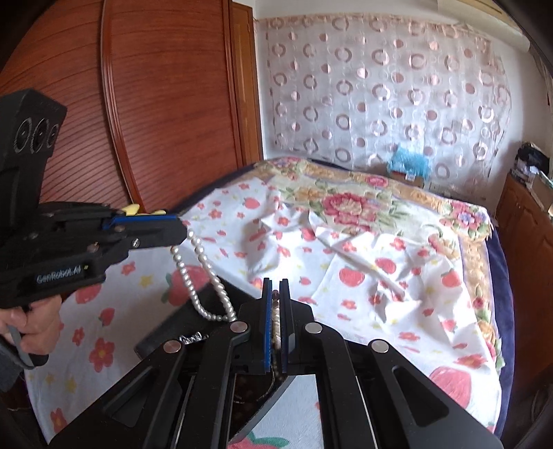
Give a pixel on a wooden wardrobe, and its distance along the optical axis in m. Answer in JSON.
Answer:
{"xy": [156, 121], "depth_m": 0.727}

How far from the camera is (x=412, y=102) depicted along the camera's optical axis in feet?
3.936

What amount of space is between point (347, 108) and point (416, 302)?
1.663 meters

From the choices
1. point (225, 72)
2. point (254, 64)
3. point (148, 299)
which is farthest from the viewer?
point (254, 64)

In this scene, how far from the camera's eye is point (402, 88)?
46.33 inches

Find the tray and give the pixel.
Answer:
(162,335)

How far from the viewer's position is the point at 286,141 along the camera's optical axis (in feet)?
6.736

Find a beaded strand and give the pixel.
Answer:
(275, 321)

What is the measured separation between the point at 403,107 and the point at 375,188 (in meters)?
0.949

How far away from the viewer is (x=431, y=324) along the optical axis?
378 millimetres

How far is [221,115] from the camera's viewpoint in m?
1.028

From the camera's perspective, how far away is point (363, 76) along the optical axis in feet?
4.221

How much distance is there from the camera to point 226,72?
3.014 ft

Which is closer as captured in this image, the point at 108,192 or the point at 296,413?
the point at 296,413

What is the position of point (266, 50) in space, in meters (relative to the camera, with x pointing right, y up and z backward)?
(-0.092, 1.795, -1.523)

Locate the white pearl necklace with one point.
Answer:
(199, 276)

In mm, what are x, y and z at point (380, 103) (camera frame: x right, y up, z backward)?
(864, 1067, -1356)

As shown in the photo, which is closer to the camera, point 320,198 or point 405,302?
point 405,302

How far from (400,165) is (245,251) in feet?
4.990

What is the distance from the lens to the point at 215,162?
3.674 feet

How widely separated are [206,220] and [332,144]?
152.0 centimetres
